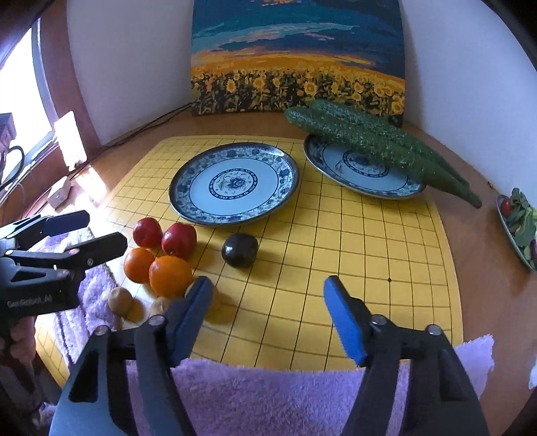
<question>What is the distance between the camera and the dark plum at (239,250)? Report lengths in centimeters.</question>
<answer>Estimated at 15.2 centimeters.</answer>
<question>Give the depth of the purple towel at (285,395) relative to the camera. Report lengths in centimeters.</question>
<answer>It's about 9.0 centimeters away.</answer>
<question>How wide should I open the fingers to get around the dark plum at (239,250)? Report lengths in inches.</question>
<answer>1.1 inches</answer>
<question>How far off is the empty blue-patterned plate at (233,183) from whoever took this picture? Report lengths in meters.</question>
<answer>Its depth is about 0.232 meters.</answer>
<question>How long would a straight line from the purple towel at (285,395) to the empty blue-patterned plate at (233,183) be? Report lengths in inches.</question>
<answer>Around 8.3 inches, point to point.</answer>
